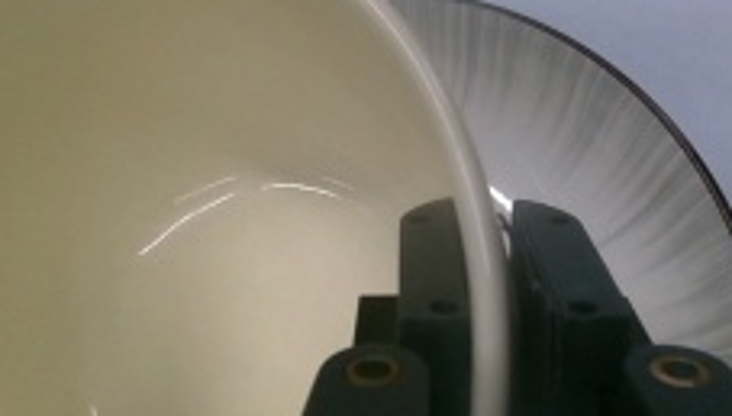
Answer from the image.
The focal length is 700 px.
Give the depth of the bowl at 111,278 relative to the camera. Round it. roughly 0.16 metres
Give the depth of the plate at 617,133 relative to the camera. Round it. roughly 0.15 metres
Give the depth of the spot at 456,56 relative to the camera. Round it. roughly 0.17 metres
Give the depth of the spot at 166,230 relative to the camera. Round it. roughly 0.15 metres
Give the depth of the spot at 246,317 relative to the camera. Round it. roughly 0.14 metres
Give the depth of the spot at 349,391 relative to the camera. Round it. roughly 0.07 metres
